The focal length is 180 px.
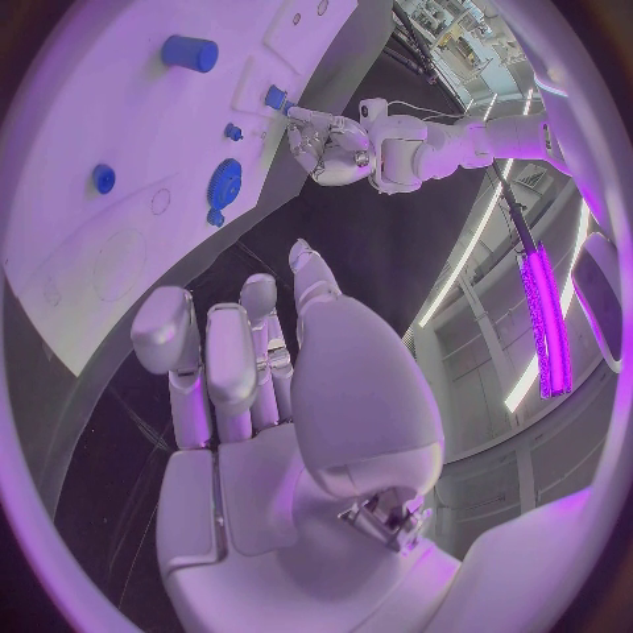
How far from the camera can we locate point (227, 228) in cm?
30.9

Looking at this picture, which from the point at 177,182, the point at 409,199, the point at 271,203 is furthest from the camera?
the point at 409,199

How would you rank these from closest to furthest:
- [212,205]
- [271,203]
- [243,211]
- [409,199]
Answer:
[212,205]
[243,211]
[271,203]
[409,199]

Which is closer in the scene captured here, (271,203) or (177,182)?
(177,182)

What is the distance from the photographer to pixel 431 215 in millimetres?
945

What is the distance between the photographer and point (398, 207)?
0.935m

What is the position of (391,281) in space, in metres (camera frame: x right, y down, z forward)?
(0.550, -0.190, 1.135)

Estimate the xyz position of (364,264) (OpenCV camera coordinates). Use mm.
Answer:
(345, -265, 1085)

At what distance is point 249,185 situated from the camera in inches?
11.41

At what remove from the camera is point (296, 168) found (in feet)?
1.555

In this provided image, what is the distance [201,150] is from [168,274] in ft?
0.459

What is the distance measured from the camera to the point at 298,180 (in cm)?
59.1

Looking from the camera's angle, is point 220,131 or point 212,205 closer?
point 220,131

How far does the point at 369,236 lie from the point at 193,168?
1.035 m

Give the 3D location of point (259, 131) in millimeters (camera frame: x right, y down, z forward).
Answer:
(-77, -221, 203)

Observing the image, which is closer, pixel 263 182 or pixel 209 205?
pixel 209 205

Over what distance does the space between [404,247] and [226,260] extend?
105.6 cm

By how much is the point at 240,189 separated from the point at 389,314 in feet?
4.007

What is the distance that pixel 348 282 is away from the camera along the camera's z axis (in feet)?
3.699

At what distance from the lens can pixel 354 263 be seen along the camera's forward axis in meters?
1.079

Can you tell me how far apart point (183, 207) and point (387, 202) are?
3.517 feet

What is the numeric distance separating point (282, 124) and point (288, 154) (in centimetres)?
11.7

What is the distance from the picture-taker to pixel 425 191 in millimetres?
882
